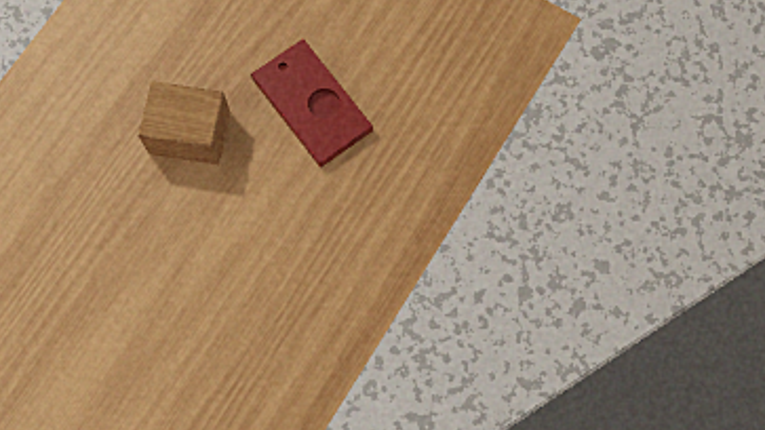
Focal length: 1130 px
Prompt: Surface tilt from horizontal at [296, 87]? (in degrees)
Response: 0°.

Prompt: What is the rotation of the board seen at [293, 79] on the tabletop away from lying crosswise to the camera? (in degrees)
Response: 53°.

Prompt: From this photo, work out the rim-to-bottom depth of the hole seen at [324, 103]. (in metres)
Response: 0.006 metres.

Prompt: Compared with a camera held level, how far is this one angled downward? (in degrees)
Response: 74°.

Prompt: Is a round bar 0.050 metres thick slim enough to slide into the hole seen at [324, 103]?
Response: No.

